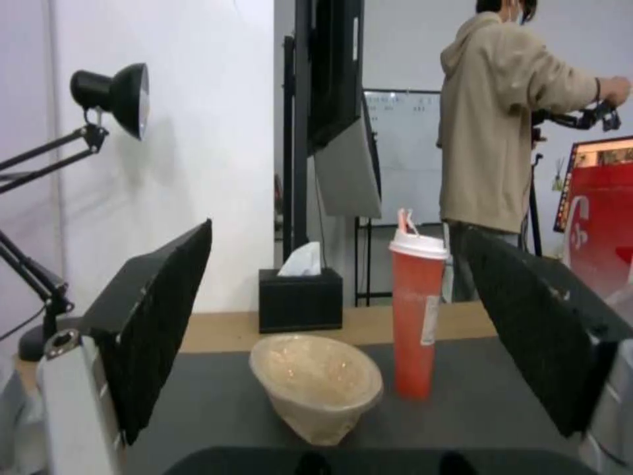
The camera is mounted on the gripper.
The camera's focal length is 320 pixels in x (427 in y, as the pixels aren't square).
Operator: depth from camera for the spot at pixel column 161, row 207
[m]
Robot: 0.836 m
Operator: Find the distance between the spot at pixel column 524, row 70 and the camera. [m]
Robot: 1.192 m
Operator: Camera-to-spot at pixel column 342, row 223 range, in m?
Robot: 2.963 m
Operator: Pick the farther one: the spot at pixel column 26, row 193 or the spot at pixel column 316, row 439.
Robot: the spot at pixel column 26, row 193
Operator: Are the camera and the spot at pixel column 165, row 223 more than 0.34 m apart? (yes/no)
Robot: yes
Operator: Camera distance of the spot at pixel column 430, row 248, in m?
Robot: 0.476 m
